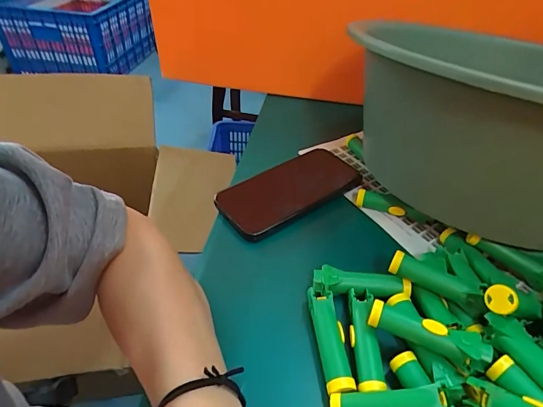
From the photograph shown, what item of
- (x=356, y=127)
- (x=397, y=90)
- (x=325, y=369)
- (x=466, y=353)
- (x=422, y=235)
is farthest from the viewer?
(x=356, y=127)

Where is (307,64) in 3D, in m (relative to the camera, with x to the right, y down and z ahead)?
(0.061, -0.234, 0.612)

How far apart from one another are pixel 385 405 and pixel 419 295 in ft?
0.334

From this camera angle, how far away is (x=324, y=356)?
272mm

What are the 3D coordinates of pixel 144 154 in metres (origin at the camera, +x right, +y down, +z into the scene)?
(-0.312, -0.120, 0.921)

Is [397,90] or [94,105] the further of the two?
[94,105]

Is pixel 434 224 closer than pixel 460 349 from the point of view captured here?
No

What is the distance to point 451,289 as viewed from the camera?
0.288 m

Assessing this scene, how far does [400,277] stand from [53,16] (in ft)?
8.670

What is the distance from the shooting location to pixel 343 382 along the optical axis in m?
0.248

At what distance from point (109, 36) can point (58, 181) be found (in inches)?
101.68

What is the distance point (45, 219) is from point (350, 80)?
515mm

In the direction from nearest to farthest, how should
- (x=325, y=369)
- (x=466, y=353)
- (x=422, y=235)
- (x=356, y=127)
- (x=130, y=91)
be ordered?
1. (x=466, y=353)
2. (x=325, y=369)
3. (x=422, y=235)
4. (x=356, y=127)
5. (x=130, y=91)

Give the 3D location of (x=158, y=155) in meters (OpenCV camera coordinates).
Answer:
(-0.275, -0.118, 0.918)

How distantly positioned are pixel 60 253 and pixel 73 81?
790mm

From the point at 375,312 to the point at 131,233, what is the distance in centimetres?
20.0

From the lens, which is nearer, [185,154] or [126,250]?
[126,250]

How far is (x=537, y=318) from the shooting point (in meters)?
0.279

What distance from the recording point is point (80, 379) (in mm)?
572

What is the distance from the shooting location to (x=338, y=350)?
0.895 ft

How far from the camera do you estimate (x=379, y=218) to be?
0.394 metres

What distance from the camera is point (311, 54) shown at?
1.905 feet

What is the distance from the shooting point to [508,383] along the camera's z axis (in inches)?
9.19
